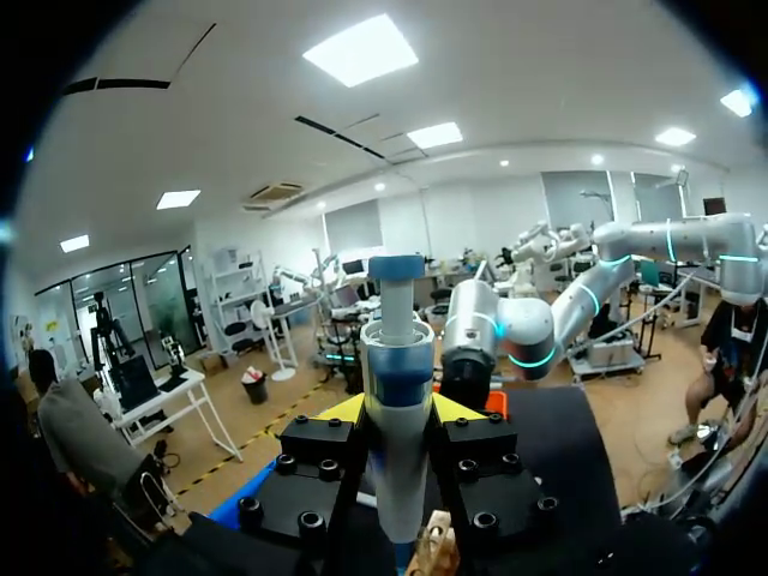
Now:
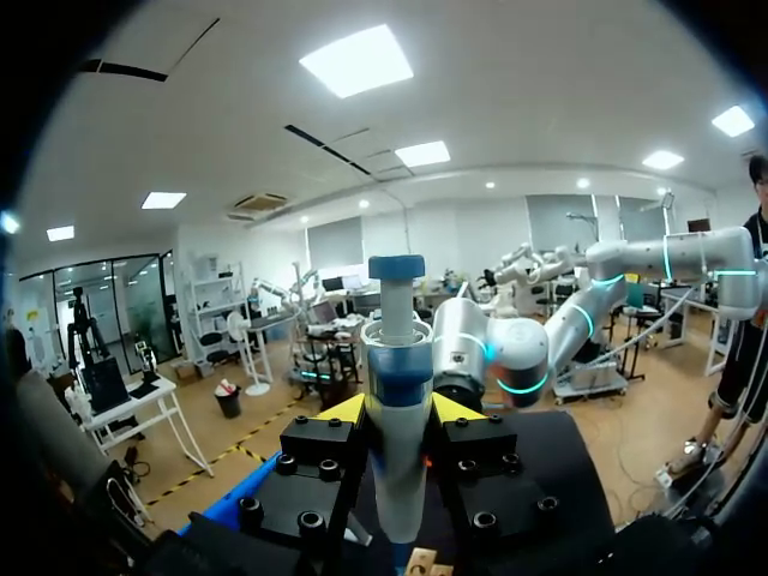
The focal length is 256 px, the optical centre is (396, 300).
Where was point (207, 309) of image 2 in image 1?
[229, 299]
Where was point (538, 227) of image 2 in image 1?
[555, 203]
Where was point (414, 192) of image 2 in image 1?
[429, 173]
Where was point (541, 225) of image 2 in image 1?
[558, 201]
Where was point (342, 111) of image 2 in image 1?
[351, 99]
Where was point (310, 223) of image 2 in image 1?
[326, 209]
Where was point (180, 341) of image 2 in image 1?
[203, 333]
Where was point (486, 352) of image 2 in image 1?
[497, 329]
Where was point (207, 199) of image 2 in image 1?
[221, 194]
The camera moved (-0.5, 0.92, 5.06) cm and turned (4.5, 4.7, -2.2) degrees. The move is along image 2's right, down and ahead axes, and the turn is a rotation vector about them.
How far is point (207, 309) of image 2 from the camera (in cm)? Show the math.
Same point in image 1: (229, 299)
Lens distortion: too large to triangulate
Depth ≈ 347.4 cm
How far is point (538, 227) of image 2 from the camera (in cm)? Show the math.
Same point in image 1: (555, 203)
Lens distortion: too large to triangulate
Depth ≈ 457.4 cm
